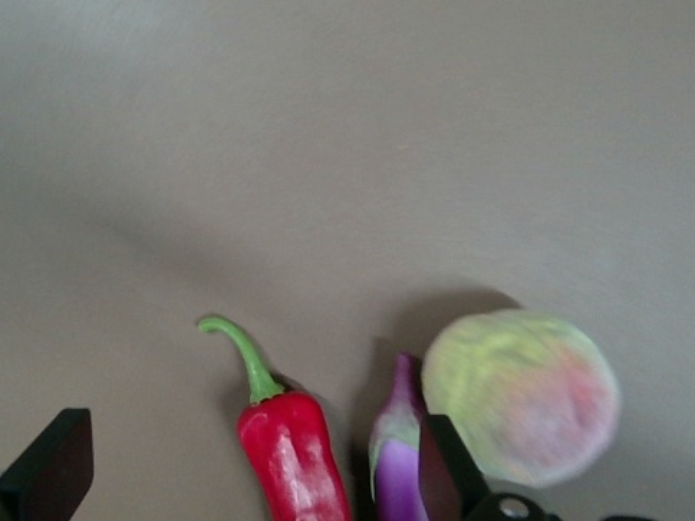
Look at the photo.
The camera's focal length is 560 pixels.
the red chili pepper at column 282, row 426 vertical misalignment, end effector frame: 35 millimeters down.
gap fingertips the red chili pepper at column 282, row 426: 100 millimeters.
